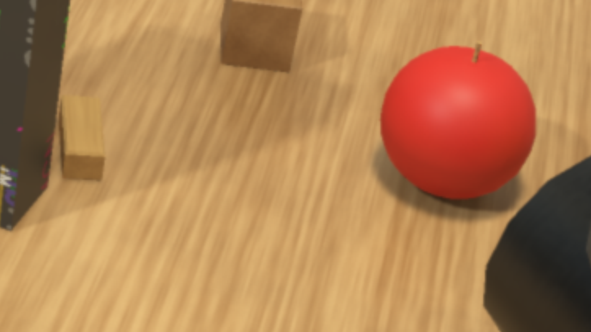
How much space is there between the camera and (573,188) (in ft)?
2.196

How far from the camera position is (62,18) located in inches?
30.64

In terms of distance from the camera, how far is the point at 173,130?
0.893m

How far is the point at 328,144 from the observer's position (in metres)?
0.907

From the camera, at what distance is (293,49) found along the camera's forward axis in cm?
94.7

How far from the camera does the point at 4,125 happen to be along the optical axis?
0.775 m

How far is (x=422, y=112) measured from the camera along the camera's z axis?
847 mm
